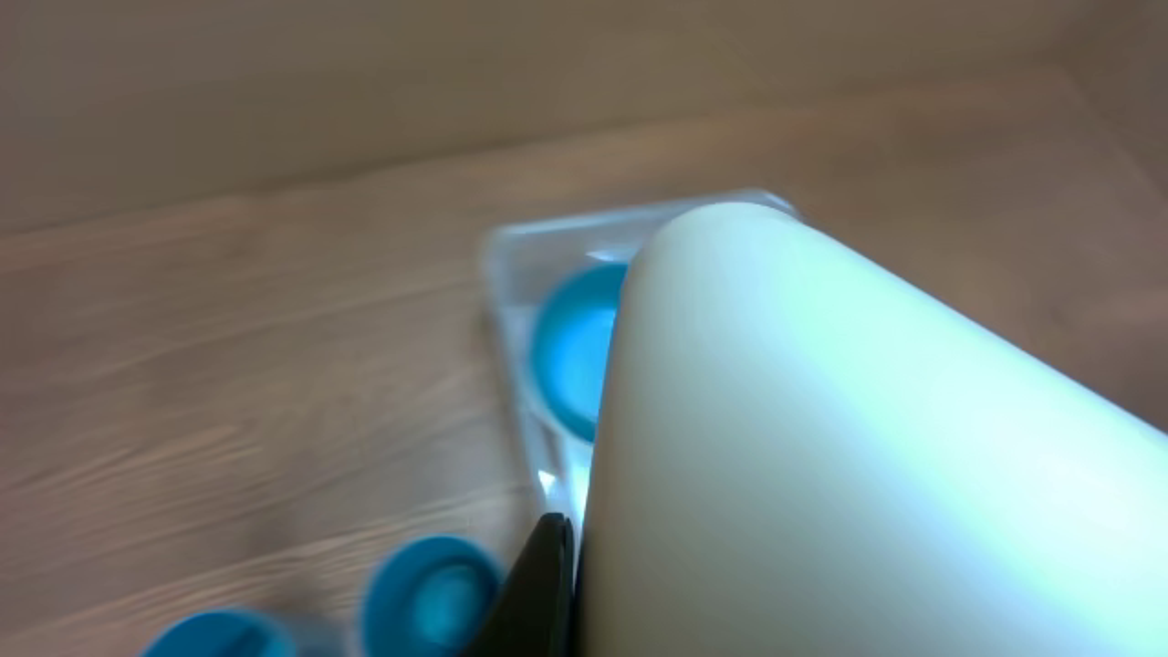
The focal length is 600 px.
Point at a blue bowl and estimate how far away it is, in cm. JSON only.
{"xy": [577, 311], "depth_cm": 54.8}
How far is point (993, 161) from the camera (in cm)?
77.1
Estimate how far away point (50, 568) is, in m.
0.475
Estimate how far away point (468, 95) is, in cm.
60.5
